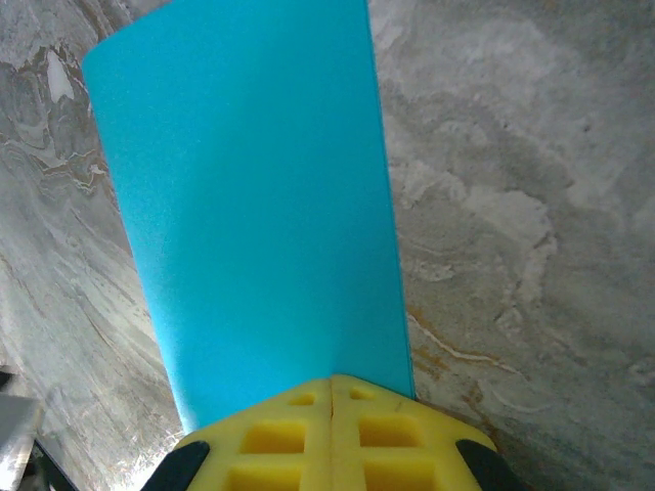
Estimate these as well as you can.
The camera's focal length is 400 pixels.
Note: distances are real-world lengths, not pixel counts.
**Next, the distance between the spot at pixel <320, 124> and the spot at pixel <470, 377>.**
around 5.5 centimetres

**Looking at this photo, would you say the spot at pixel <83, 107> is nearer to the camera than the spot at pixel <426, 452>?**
no

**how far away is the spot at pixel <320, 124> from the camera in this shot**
around 7.7 centimetres

